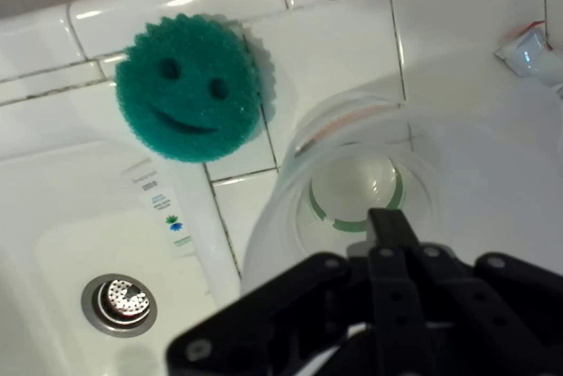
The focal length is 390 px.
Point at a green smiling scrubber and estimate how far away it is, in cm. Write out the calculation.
Position in the image: (186, 74)
Edge pixels: (116, 92), (258, 84)
Size in pixels = √((258 − 116)² + (92 − 84)²) = 142 px
Actual size ≈ 9.3 cm
Depth = focal length × actual size ÷ size in pixels = 390 × 9.3 ÷ 142 = 25.5 cm
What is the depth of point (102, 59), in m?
0.293
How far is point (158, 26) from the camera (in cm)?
25.3
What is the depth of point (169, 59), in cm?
25.9
